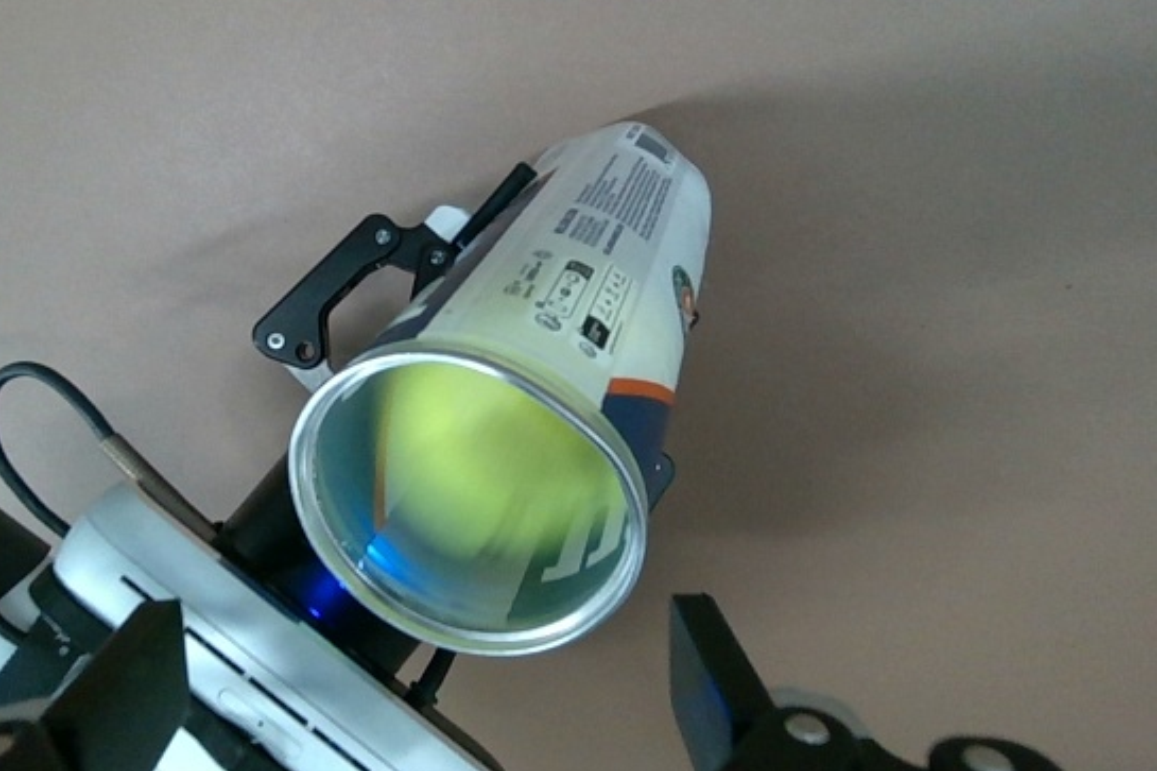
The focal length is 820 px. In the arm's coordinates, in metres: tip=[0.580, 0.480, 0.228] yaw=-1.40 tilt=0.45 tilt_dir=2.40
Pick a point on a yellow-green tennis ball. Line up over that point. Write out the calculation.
Yellow-green tennis ball: at (485, 476)
Going straight down, the gripper lands at: (494, 500)
Error right in the image ≈ -0.003 m
Error up in the image ≈ 0.005 m
Image right, in the arm's axes = (cos(yaw), sin(yaw)) = (cos(-1.40), sin(-1.40)) = (0.170, -0.985)
Image up, in the arm's axes = (-sin(yaw), cos(yaw)) = (0.985, 0.170)
Move = error right * image right + error up * image up = -0.003 * (0.170, -0.985) + 0.005 * (0.985, 0.170) = (0.004, 0.004) m
New position = tip + move = (0.580, 0.480) + (0.004, 0.004) = (0.584, 0.484) m
Distance to move = sqrt(0.004^2 + 0.004^2) = 0.006 m
Already lined up (within 0.02 m)? 0.006 < 0.02, so yes
